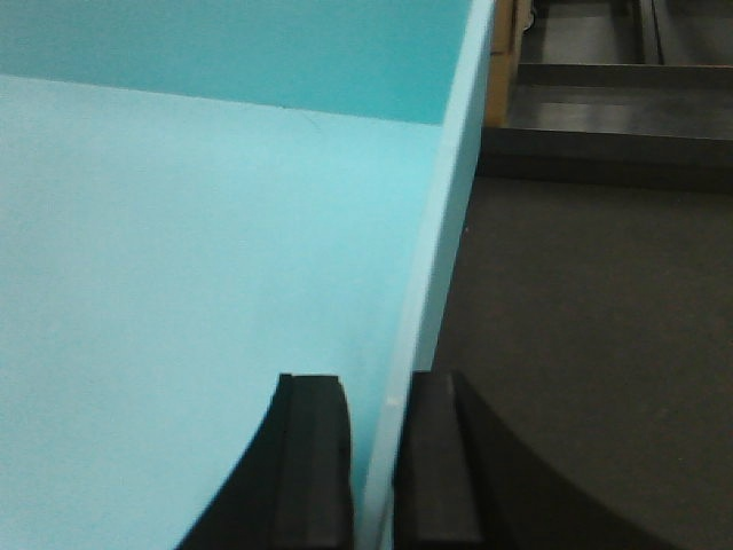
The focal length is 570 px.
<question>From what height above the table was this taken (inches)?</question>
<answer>The camera is at 18.8 inches.</answer>
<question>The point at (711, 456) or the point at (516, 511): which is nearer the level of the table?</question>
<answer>The point at (711, 456) is lower.</answer>
